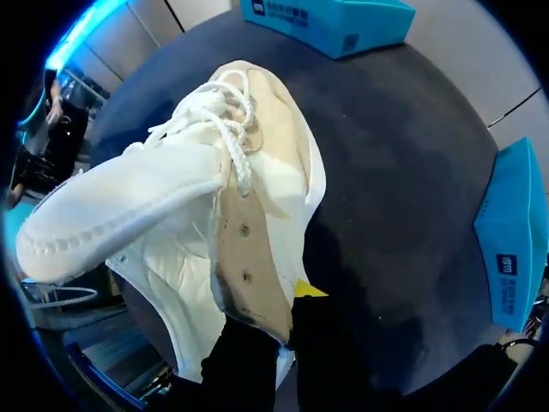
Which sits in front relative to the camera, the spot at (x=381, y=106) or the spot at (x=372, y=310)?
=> The spot at (x=372, y=310)
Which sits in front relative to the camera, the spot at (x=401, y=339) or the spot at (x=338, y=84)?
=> The spot at (x=401, y=339)
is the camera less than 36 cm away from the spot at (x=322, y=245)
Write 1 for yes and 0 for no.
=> 1
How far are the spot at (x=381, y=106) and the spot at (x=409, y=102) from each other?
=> Roughly 7.5 cm
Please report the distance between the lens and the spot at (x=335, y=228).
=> Roughly 22.1 cm
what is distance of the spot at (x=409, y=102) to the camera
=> Roughly 23.2 cm
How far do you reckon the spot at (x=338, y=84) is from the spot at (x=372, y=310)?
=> Roughly 35.8 cm
